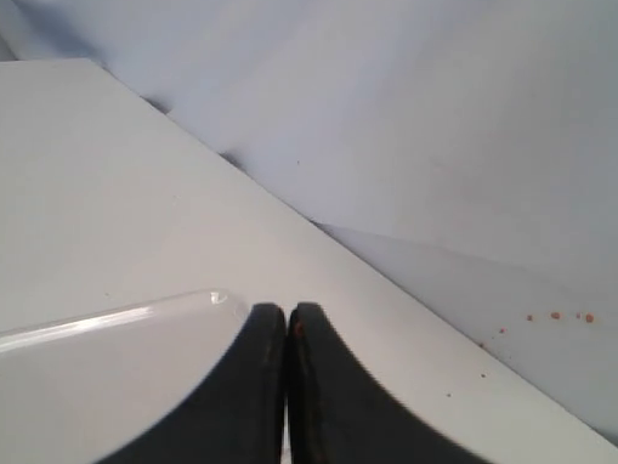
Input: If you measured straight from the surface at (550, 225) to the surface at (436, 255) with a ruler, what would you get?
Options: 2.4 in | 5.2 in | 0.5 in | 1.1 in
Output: 5.2 in
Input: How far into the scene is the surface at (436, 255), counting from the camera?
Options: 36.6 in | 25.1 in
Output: 25.1 in
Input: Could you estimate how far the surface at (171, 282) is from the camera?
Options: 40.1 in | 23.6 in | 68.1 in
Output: 23.6 in
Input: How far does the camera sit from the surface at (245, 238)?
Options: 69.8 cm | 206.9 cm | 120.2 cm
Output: 69.8 cm
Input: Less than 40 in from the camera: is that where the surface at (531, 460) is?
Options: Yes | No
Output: Yes
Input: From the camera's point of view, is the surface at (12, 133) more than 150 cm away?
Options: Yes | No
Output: No
